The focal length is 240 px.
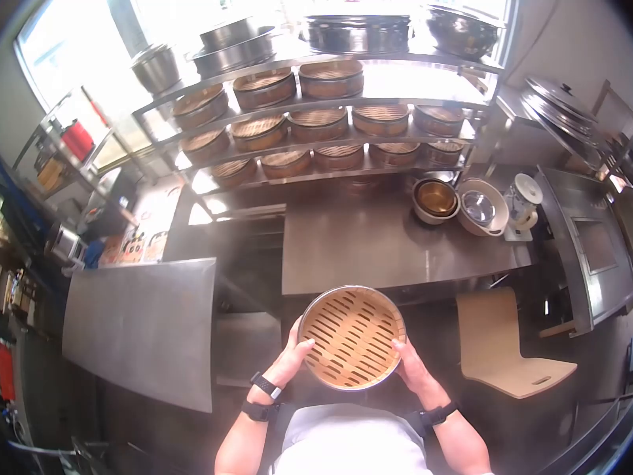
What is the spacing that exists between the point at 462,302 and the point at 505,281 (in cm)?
62.1

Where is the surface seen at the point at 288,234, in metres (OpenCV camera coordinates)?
(-0.160, -0.016, 1.384)

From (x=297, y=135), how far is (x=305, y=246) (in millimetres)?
805

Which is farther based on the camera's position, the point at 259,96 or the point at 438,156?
the point at 438,156

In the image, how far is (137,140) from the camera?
1.011m

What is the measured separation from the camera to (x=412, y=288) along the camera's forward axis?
3.719 feet

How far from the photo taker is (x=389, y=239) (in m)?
1.606

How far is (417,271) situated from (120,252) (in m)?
2.277

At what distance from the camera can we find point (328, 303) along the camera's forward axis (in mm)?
494

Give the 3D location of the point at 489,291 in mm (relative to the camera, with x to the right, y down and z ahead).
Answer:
(890, 279, 1002)

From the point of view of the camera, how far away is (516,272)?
113.5cm

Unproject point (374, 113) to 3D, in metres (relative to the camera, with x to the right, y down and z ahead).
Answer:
(0.206, -0.444, 0.773)

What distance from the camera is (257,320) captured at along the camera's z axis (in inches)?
66.84

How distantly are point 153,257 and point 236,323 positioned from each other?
0.847 m

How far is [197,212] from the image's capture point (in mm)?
1148

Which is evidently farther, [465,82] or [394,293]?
[394,293]

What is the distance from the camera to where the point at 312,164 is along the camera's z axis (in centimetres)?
93.9

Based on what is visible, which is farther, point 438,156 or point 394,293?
point 394,293

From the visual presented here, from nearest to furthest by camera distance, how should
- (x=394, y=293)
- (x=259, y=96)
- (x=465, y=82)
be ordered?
(x=259, y=96), (x=465, y=82), (x=394, y=293)

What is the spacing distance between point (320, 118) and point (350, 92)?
17.7 cm

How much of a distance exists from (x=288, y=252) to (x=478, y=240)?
1.052 m

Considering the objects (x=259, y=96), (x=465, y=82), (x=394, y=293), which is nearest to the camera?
(x=259, y=96)

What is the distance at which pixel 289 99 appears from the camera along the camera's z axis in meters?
0.668
